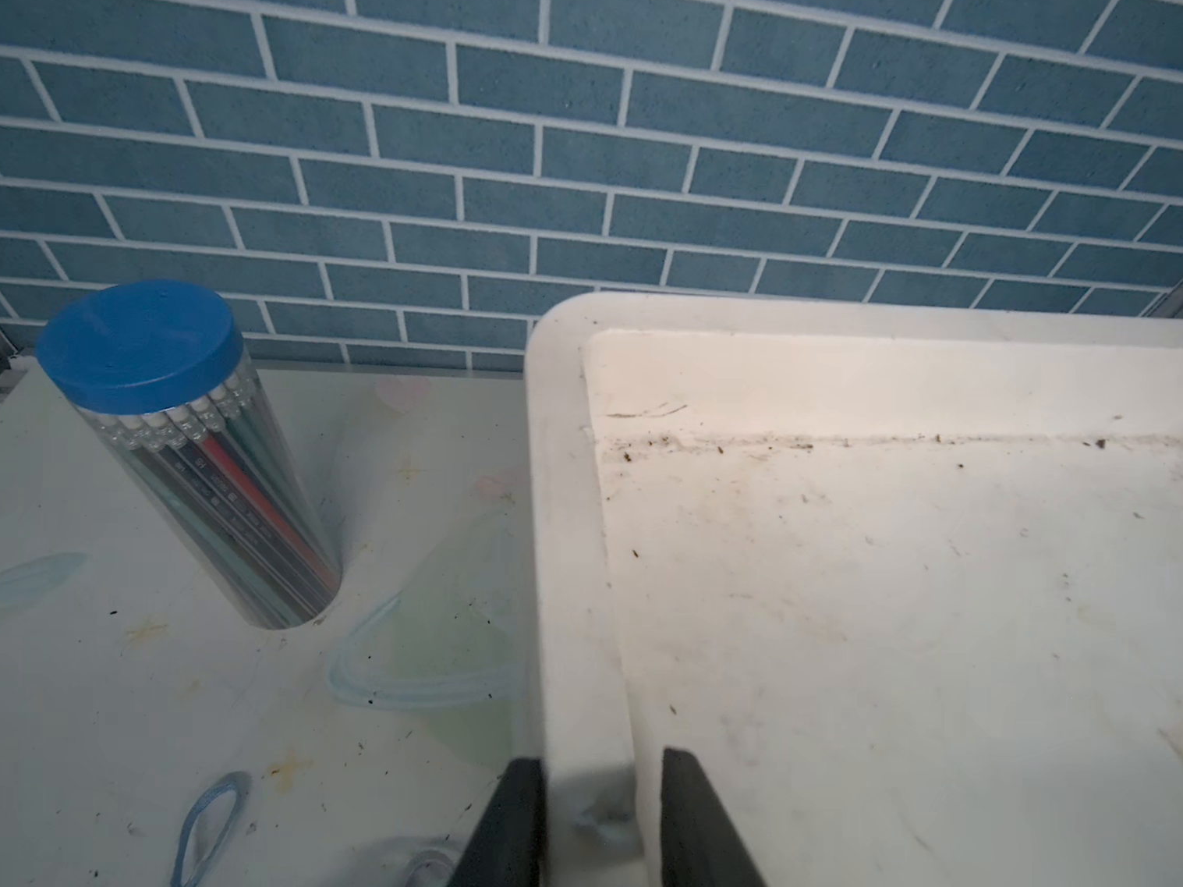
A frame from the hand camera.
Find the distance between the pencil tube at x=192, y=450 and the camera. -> The camera is 23.3 cm from the pencil tube at x=192, y=450.
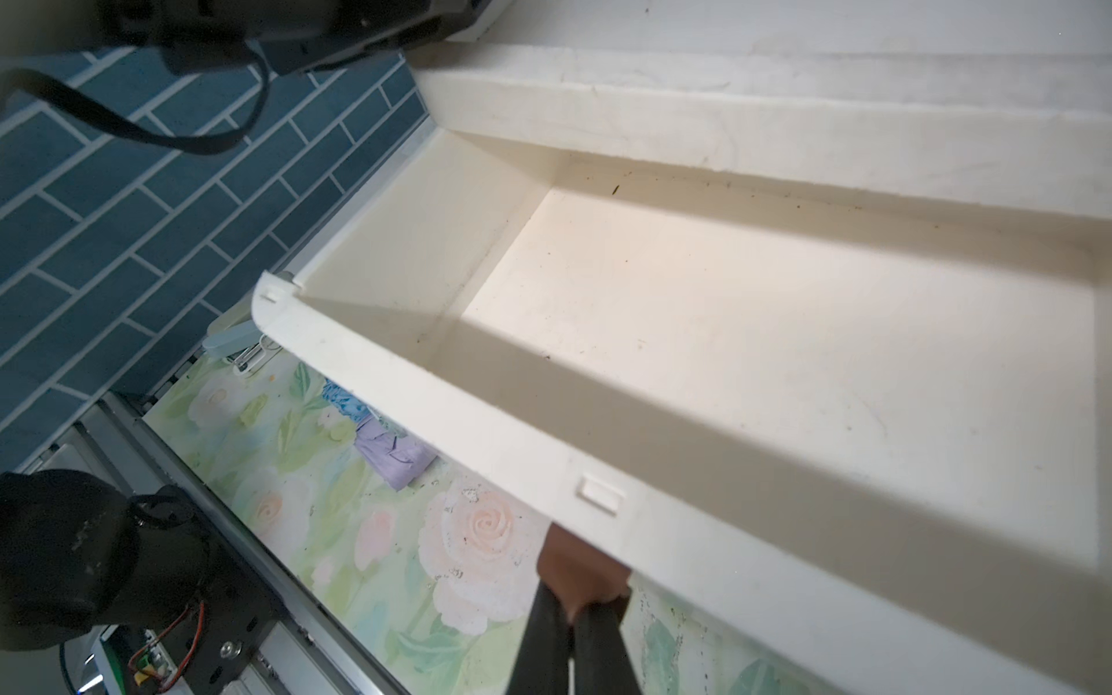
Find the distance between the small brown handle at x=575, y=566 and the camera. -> The camera is 8.1 cm from the small brown handle at x=575, y=566.
